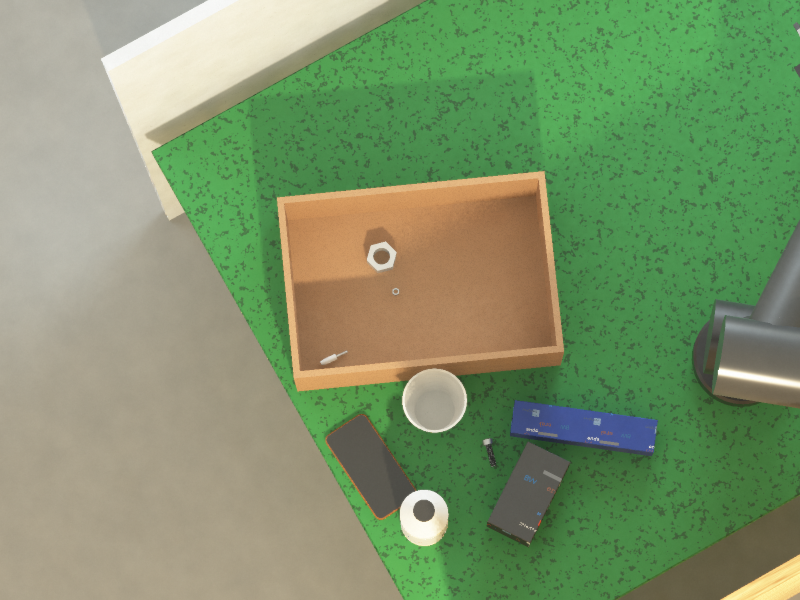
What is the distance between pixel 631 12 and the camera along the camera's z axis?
4532 mm

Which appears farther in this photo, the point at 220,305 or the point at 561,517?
the point at 220,305

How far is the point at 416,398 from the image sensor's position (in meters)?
4.42

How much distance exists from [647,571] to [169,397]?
1013 mm

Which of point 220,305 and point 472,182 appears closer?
point 472,182

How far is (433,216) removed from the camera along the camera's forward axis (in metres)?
4.48

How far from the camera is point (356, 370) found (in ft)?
14.17

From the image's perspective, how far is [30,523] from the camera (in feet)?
16.46

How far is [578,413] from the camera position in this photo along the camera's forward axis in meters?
4.39

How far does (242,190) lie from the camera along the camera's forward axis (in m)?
4.49

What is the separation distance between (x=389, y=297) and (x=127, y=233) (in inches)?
30.89

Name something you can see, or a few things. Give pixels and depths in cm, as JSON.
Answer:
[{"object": "cup", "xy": [434, 400], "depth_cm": 442.8}]

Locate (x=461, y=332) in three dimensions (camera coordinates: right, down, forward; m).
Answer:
(0.089, 0.047, 4.446)

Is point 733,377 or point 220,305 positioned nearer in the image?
point 733,377

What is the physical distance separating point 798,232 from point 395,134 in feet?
2.25

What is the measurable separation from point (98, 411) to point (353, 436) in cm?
76.3

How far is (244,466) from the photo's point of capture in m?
5.03

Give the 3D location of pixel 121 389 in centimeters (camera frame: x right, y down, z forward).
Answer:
(-45.6, 14.6, 505.4)
